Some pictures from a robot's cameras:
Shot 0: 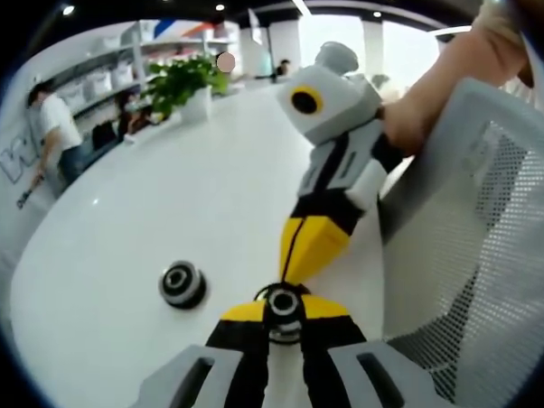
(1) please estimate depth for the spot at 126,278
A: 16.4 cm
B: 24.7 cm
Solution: A
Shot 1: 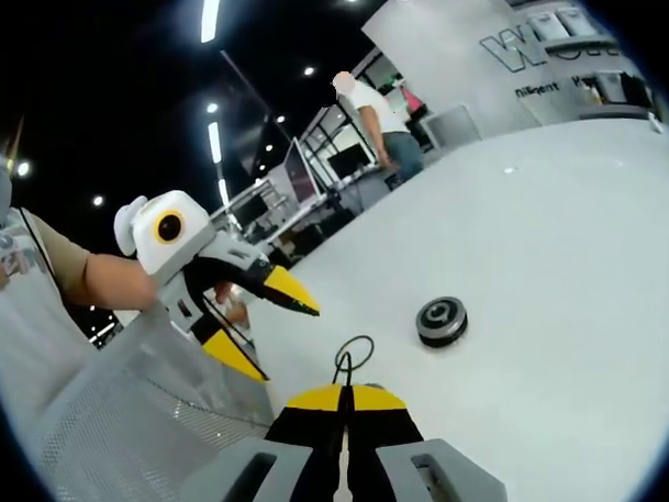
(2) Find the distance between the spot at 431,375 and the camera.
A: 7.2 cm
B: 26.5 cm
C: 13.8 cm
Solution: C
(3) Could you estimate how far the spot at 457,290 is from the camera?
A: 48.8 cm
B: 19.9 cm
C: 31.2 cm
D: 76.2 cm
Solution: B
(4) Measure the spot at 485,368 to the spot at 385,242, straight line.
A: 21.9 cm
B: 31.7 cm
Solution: B
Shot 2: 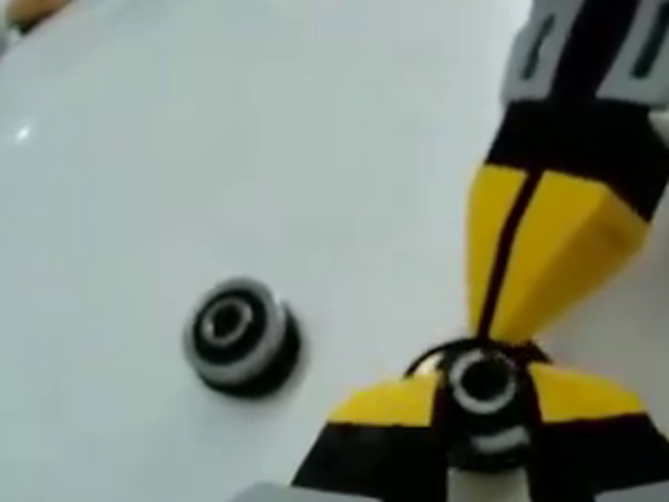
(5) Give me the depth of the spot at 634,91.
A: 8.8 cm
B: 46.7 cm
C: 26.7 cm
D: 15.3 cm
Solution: A
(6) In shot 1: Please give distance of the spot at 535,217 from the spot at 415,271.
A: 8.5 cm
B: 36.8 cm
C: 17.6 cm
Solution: C
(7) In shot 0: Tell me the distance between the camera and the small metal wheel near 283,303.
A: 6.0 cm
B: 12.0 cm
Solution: B
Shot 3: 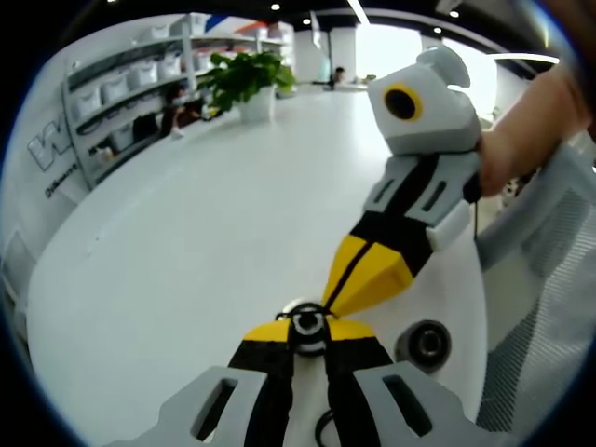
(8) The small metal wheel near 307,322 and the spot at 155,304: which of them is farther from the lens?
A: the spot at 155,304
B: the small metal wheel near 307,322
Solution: A
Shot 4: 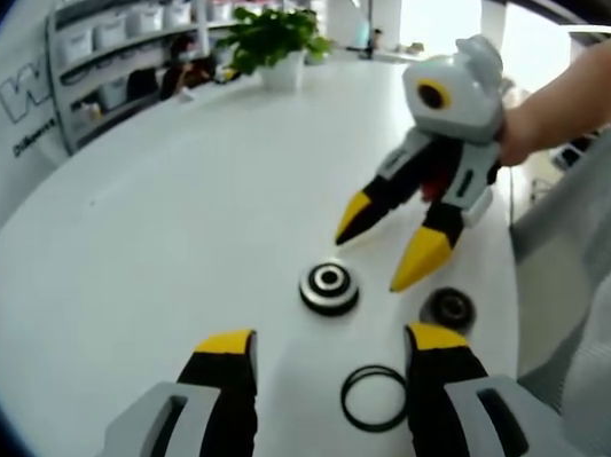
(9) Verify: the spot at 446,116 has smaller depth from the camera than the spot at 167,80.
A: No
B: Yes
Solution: B
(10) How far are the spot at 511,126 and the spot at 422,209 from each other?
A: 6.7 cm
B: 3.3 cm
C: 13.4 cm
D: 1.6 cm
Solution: C
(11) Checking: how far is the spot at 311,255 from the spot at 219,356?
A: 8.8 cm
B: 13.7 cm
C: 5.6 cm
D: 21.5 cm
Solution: B
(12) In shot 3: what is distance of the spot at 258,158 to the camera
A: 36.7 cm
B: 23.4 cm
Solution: A
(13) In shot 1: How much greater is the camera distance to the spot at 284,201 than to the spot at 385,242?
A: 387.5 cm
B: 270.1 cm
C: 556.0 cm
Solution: A
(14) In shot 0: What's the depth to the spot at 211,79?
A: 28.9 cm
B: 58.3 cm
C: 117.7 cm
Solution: B
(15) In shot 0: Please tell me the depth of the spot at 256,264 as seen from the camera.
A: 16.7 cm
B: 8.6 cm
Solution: A
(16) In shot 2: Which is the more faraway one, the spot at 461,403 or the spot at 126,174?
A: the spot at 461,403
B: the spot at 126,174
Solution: B
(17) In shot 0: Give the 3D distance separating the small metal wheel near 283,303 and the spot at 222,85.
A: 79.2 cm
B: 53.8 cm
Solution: A
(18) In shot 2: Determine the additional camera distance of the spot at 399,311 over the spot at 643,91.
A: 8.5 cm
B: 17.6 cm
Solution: A
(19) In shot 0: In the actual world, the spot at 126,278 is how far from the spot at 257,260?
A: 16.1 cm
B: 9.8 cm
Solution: A
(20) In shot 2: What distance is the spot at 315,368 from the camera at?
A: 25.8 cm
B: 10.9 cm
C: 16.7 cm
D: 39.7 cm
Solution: C
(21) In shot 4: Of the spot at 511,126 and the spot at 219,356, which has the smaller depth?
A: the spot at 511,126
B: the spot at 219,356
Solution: B
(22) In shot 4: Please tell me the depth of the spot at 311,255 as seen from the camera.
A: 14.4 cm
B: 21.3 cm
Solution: B
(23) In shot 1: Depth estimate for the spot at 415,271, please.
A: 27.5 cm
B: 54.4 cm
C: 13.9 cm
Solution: A
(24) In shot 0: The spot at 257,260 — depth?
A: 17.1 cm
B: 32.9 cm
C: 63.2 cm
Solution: A
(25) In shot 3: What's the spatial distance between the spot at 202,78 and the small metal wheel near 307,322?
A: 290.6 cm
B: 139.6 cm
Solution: A
